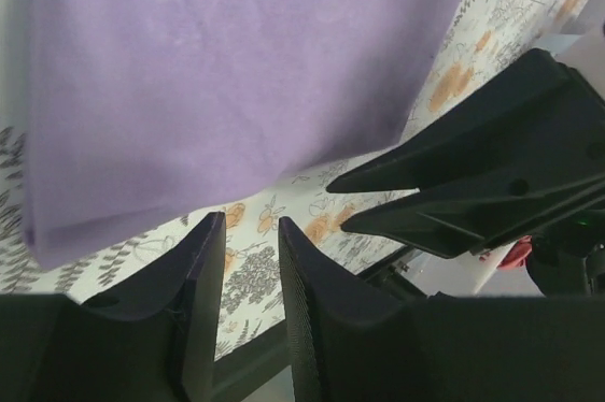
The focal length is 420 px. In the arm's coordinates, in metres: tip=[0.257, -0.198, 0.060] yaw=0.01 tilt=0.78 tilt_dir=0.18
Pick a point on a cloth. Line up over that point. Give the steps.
Cloth: pixel (223, 51)
Where the gripper would land: (180, 166)
Error right in the picture ≈ 0.023 m
Error up in the picture ≈ 0.043 m
Picture right, in the arm's axes = (cos(yaw), sin(yaw)) = (cos(0.01), sin(0.01)) = (1.000, 0.010)
Picture up, in the arm's axes = (-sin(yaw), cos(yaw)) = (-0.010, 1.000)
Move = error right × picture right + error up × picture up = 0.023 × (1.000, 0.010) + 0.043 × (-0.010, 1.000) = (0.023, 0.043) m
New position = tip + move = (0.257, -0.198) + (0.023, 0.043) = (0.280, -0.155) m
Distance to move = √(0.023² + 0.043²) = 0.049 m
Lined up to begin with (within 0.02 m)? 0.049 ≥ 0.02, so no
